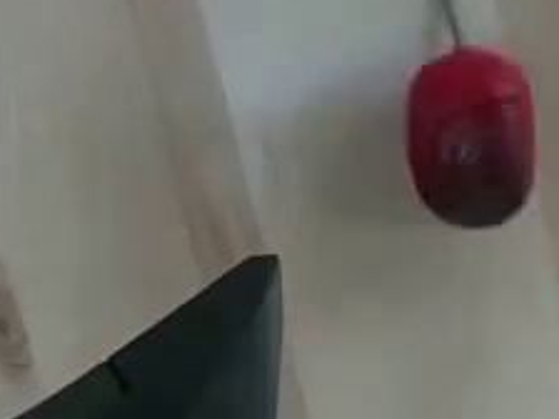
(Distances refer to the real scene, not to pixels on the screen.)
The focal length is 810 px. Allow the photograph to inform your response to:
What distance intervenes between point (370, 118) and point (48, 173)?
0.05m

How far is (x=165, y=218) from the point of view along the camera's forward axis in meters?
0.13

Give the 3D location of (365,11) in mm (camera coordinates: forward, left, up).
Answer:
(121, -13, 30)

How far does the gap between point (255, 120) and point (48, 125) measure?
0.03m

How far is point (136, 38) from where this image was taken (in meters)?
0.13

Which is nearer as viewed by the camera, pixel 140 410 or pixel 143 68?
pixel 140 410

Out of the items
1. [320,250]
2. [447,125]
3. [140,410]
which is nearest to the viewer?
[140,410]

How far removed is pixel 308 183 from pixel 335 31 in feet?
0.08

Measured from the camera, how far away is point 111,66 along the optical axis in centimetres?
13.1

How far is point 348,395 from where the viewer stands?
0.13 meters

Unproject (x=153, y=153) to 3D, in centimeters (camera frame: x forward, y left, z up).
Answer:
(13.3, 2.0, 0.9)

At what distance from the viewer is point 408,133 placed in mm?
123

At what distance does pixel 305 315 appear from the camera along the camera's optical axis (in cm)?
13.3

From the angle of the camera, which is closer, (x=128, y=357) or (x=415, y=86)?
(x=128, y=357)

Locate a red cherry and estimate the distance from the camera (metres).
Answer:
[470, 138], 0.108 metres

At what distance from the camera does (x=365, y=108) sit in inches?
4.87

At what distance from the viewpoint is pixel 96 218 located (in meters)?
0.14

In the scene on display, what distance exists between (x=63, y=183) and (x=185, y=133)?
0.073ft
